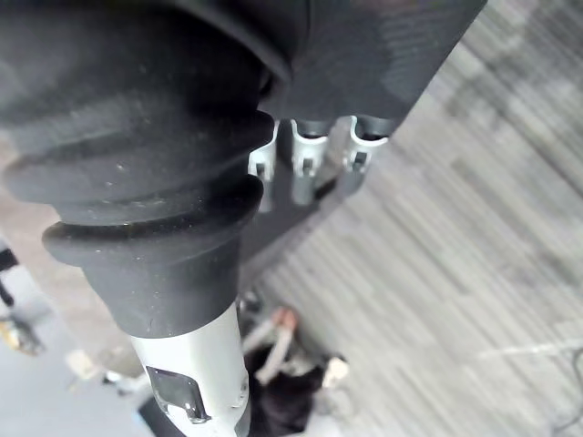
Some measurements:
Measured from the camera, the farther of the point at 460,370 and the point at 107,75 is the point at 460,370.
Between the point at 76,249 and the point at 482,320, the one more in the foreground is the point at 76,249.
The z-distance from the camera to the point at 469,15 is 7 centimetres.
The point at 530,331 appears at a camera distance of 79 centimetres.
